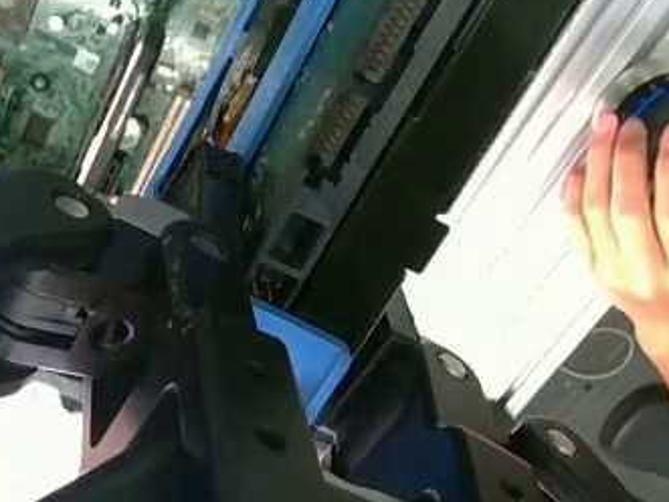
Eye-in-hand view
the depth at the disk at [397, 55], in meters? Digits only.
0.120
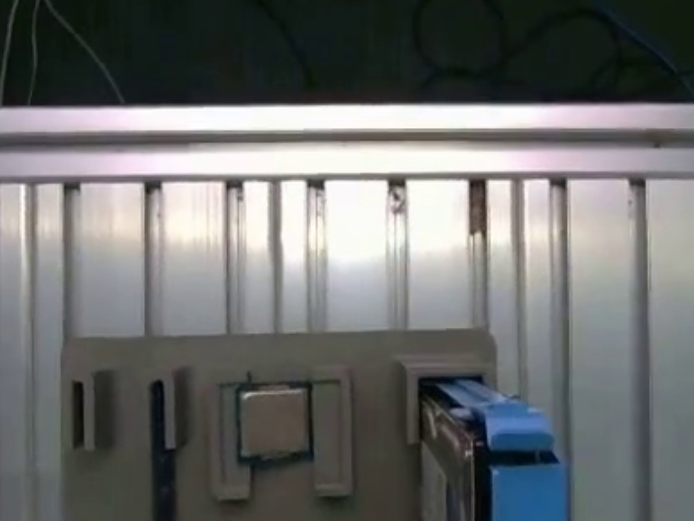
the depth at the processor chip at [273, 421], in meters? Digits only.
0.324
